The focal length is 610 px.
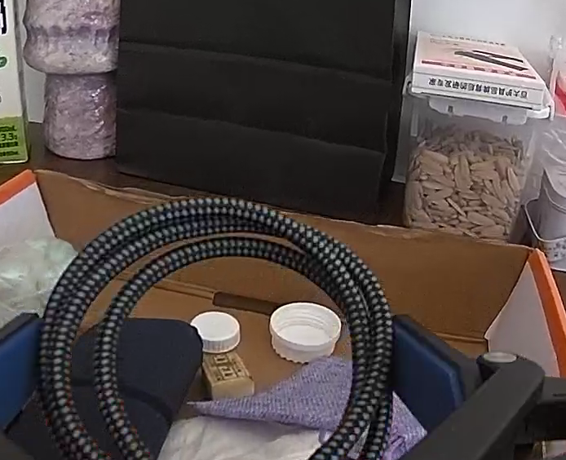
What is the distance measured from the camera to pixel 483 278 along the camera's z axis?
34.9 centimetres

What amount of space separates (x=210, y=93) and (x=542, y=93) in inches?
11.14

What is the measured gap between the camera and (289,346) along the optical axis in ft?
1.114

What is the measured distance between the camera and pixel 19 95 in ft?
1.810

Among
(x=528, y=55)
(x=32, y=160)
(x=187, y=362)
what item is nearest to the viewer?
(x=187, y=362)

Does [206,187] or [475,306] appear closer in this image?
[475,306]

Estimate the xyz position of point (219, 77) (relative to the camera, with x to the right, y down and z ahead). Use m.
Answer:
(-0.054, -0.133, 0.517)

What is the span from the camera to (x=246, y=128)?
52.5 centimetres

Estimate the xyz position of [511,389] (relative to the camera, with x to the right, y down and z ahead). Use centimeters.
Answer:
(3.5, 2.4, 8.5)

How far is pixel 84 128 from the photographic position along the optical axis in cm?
58.9

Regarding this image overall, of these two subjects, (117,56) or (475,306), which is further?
(117,56)

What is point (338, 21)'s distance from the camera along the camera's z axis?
0.462m

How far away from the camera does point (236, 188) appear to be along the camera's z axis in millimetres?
549

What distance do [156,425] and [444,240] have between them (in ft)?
0.626

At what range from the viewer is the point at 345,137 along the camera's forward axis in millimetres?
499

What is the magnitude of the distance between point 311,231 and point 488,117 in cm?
33.1

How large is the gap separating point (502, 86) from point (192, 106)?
274 mm
